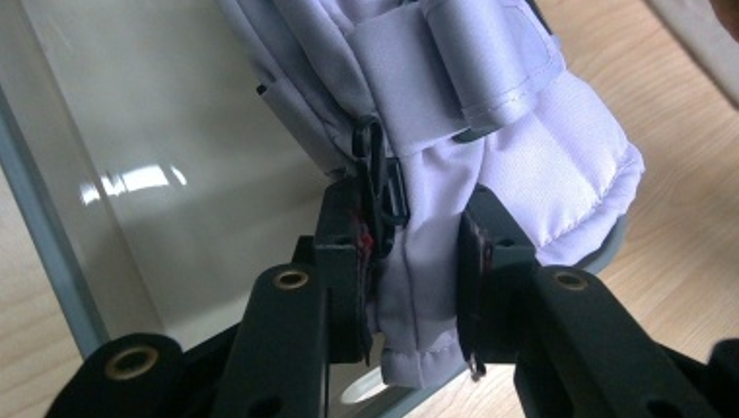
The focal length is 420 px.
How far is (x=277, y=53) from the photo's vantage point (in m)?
0.09

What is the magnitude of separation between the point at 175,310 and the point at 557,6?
1.137 ft

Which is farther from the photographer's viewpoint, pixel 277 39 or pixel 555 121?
pixel 555 121

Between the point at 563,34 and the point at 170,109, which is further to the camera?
the point at 563,34

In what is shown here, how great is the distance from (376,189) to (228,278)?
0.435 ft

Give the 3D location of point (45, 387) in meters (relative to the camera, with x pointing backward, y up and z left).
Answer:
(-0.158, -0.068, 0.122)

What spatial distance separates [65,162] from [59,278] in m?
0.13

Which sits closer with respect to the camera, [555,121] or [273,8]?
[273,8]

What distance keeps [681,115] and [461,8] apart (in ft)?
1.23

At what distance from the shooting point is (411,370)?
0.09m

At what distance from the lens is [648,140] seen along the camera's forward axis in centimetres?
32.6

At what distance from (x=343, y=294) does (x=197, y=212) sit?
5.54 inches

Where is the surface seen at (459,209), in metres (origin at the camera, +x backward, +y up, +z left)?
(-0.089, 0.000, -0.019)

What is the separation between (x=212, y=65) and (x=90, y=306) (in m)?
0.17

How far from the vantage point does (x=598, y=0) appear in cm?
35.4

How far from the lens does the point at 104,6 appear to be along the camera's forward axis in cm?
20.6

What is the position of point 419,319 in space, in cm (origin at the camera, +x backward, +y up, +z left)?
(-8.9, -2.3, -1.0)

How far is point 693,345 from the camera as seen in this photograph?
284 millimetres

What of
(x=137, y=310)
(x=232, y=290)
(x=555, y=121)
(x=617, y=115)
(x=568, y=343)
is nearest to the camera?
(x=568, y=343)

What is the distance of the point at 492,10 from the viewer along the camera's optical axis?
0.07m

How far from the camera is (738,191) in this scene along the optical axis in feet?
1.14

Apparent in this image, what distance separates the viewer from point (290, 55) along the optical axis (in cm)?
8.7

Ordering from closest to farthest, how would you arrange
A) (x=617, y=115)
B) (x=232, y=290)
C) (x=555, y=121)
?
(x=555, y=121)
(x=232, y=290)
(x=617, y=115)
